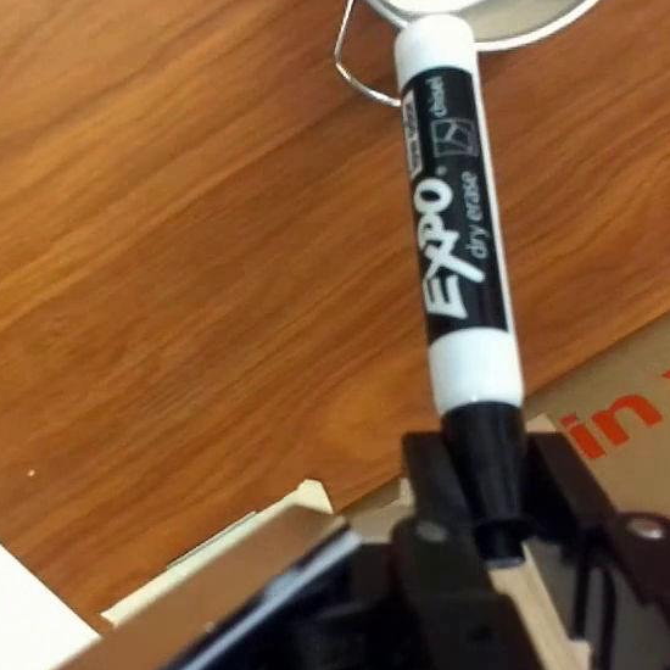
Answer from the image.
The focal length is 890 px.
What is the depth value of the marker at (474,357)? Somewhere near 16.8 centimetres.
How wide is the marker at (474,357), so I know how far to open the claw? Just about 1.7 centimetres.
